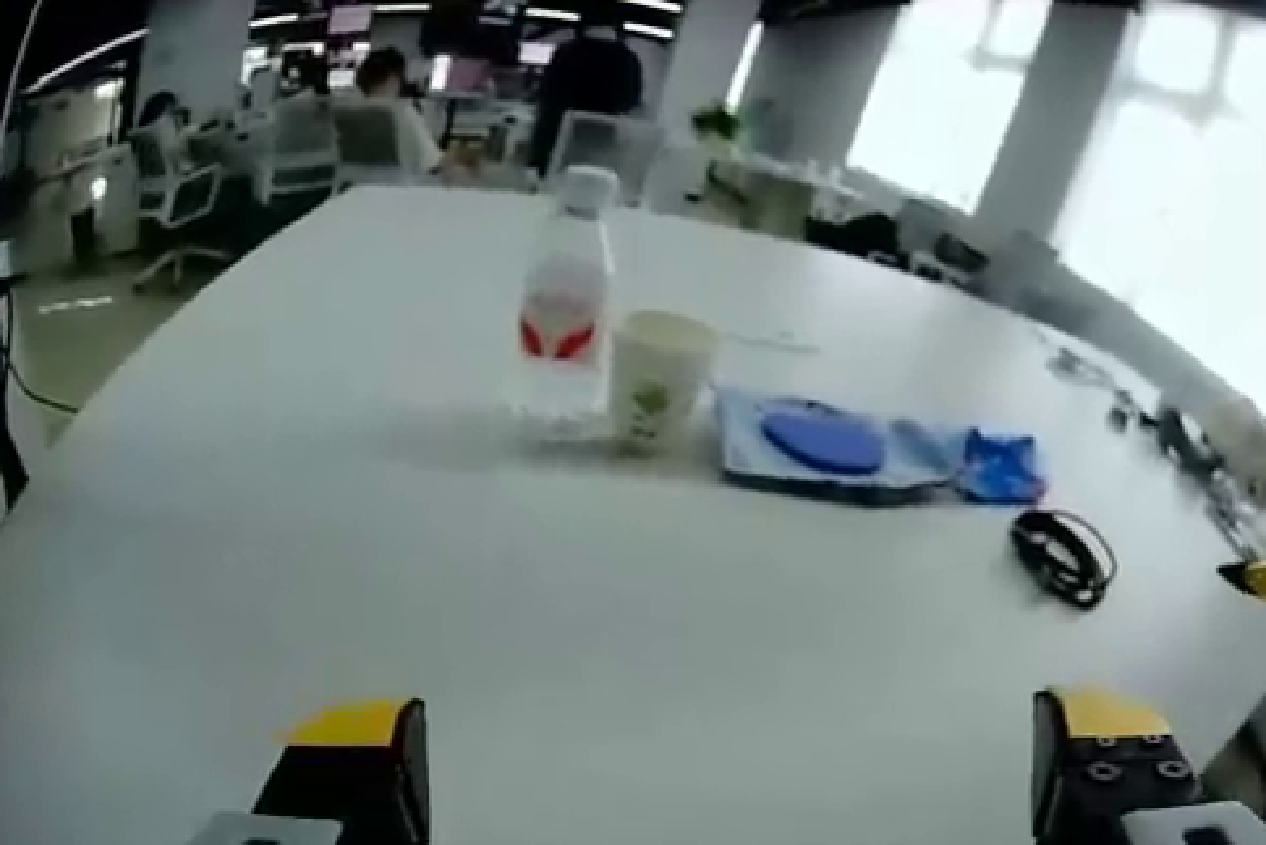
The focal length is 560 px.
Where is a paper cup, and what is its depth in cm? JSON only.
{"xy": [663, 351], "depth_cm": 33.2}
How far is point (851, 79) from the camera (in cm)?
393.4
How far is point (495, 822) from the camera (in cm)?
16.7
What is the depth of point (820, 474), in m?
0.40
